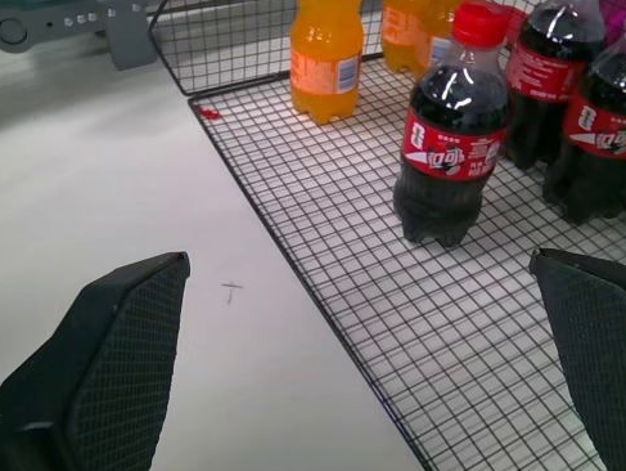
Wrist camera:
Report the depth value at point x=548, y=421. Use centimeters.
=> The camera is 27.2cm from point x=548, y=421.
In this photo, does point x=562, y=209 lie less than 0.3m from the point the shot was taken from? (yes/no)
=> no
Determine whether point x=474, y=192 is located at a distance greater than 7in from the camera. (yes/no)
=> yes
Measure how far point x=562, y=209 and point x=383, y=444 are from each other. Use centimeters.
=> Around 22.9cm, point to point.
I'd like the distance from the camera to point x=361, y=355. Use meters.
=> Somewhere near 0.296m.
